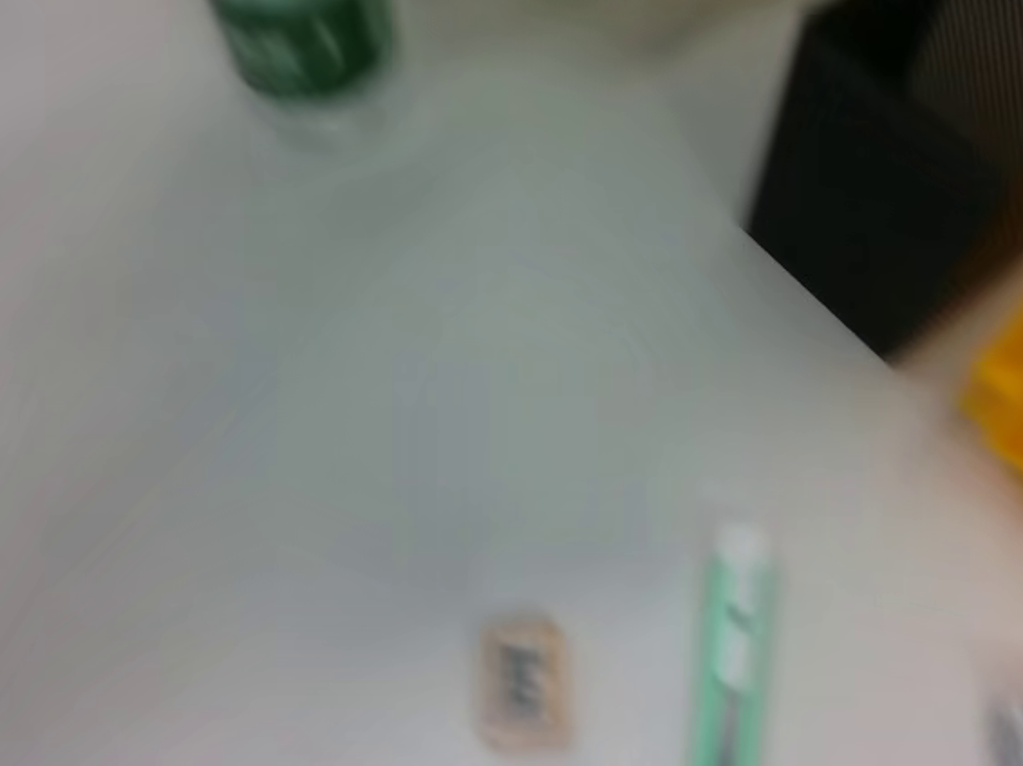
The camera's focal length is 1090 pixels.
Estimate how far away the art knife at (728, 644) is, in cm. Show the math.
True size ≈ 1.9 cm
Opposite edges: (702, 642), (768, 647)
Apparent size = √((768 − 702)² + (647 − 642)²) = 66 px
Distance = focal length × true size ÷ apparent size = 1090 × 1.9 ÷ 66 = 31.4 cm
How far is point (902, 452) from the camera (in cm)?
33.6
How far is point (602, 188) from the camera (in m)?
0.38
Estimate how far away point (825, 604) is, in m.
0.32
